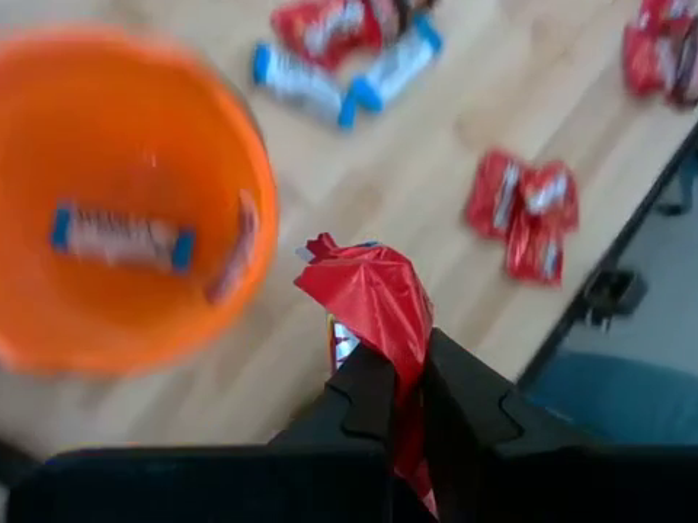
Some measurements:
Between the red candy at column 367, row 291 and the blue-and-white candy at column 122, row 237, what's the distance? approximately 29.9 cm
Checking: how far is the wrapper at column 403, row 363 from my camera right now? approximately 8.7 cm
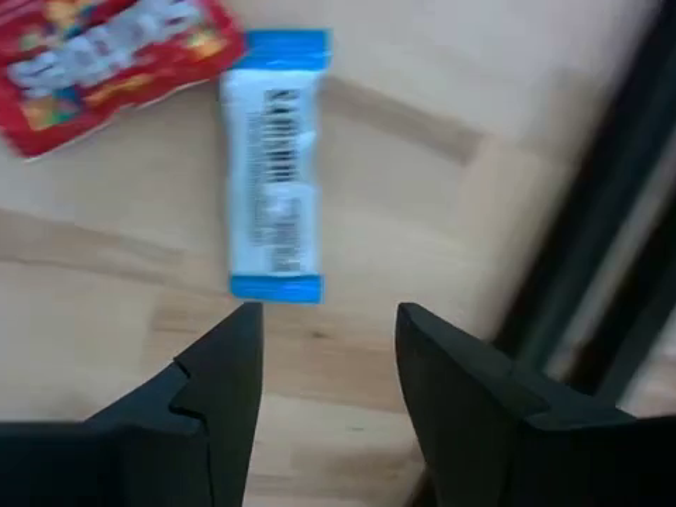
Between the blue-and-white bar at column 271, row 168 and the red packet at column 80, row 57, what's the distance? approximately 6.5 cm
Checking: how far is the blue-and-white bar at column 271, row 168 from my camera right now? approximately 15.4 cm
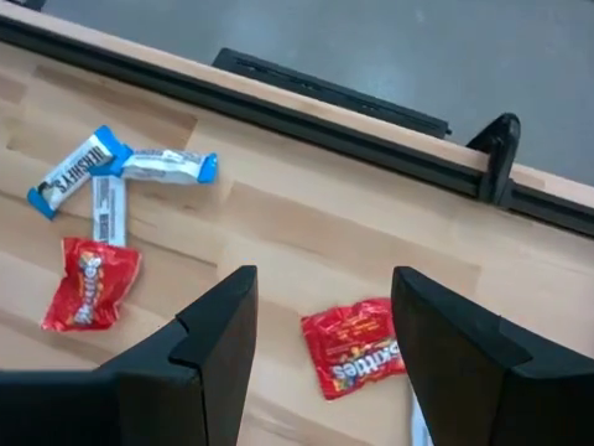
Between the red candy at column 354, row 347 and the spot at column 36, row 40, what's the distance? approximately 40.3 cm
Checking: how far is the spot at column 251, row 99 from my camera right now? approximately 35.5 cm
